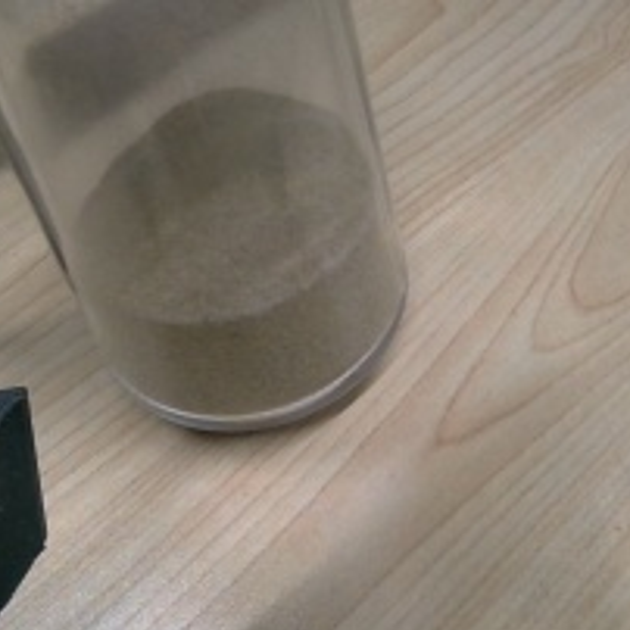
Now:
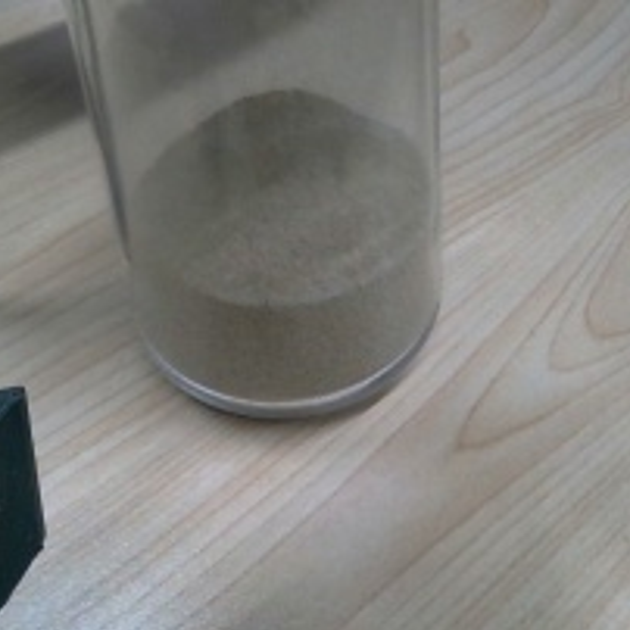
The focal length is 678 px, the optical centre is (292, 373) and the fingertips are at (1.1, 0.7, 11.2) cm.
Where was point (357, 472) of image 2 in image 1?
[332, 479]
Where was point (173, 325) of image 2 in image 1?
[123, 350]
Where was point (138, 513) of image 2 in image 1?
[113, 542]
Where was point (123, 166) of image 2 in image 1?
[49, 204]
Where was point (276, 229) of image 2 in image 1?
[214, 240]
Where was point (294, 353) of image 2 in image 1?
[247, 366]
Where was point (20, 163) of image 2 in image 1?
out of view
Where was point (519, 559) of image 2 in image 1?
[503, 559]
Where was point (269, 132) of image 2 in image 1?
[207, 137]
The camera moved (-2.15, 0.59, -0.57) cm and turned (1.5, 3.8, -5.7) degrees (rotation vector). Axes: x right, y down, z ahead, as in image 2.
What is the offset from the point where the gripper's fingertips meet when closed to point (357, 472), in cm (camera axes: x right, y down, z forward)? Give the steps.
In image 1: (332, 479)
Lens distortion: small
Without the rotation = (332, 479) rotated by (-1.5, -3.8, 5.7) degrees = (275, 498)
Shift in x = 275 - 357 = -82 px
Pixels from centre = 275 - 292 = -17 px
Depth = (focal length * move right - pixels from centre * move ahead) / shift = (678 * (-2.15) - (-17) * (-0.57)) / (-82) = (-1457.7 - 9.69) / (-82) = -1467.39 / (-82) = 17.9 cm
Right of the camera = (x - centre x) * depth / focal length = (357 - 292) * 17.9 / 678 = 1.7 cm
Down from the camera = (y - centre y) * depth / focal length = (472 - 373) * 17.9 / 678 = 2.6 cm
From the fingertips = (right, down, depth) - fingertips = (1.7, 2.6, 17.9) - (1.1, 0.7, 11.2) = (0.6, 1.9, 6.7) cm
Between the fingers? no
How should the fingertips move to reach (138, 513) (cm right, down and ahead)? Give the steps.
In image 1: (113, 542)
Lens distortion: small
Without the rotation = (113, 542) rotated by (-1.5, -3.8, 5.7) degrees = (45, 543)
Shift in x = 45 - 138 = -93 px
Pixels from centre = 45 - 292 = -247 px
Depth = (focal length * move right - pixels from centre * move ahead) / shift = (678 * (-2.15) - (-247) * (-0.57)) / (-93) = (-1457.7 - 140.79) / (-93) = -1598.49 / (-93) = 17.2 cm
Right of the camera = (x - centre x) * depth / focal length = (138 - 292) * 17.2 / 678 = -3.9 cm
Down from the camera = (y - centre y) * depth / focal length = (513 - 373) * 17.2 / 678 = 3.6 cm
From the fingertips = (right, down, depth) - fingertips = (-3.9, 3.6, 17.2) - (1.1, 0.7, 11.2) = (-5.0, 2.9, 6.0) cm
Between the fingers? no
